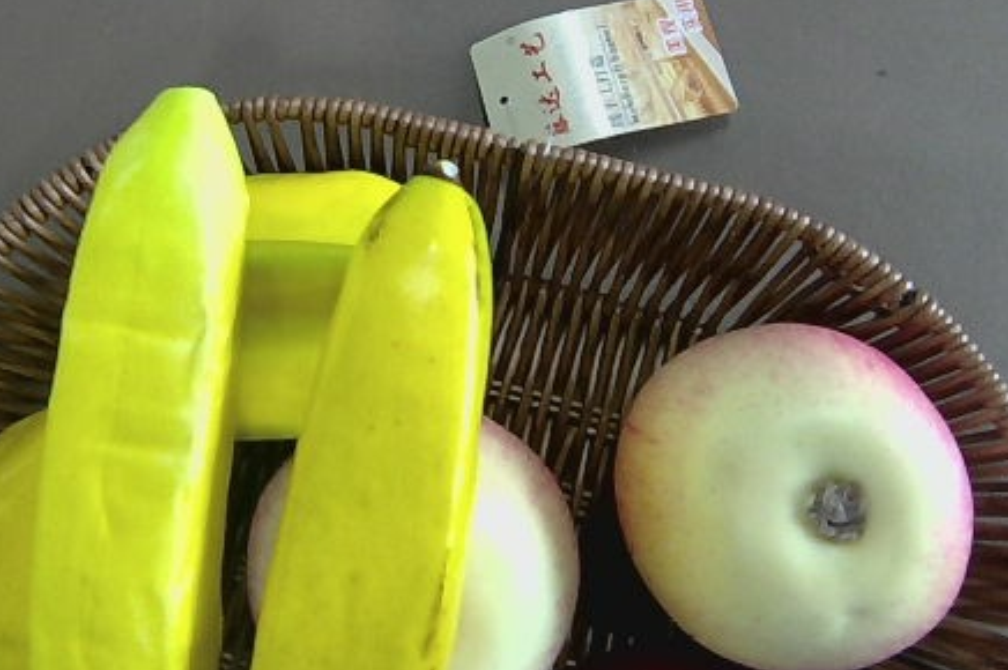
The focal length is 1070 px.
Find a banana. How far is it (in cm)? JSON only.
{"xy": [359, 618], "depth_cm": 20.5}
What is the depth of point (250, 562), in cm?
25.4
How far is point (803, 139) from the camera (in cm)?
32.0
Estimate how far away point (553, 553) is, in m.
0.246
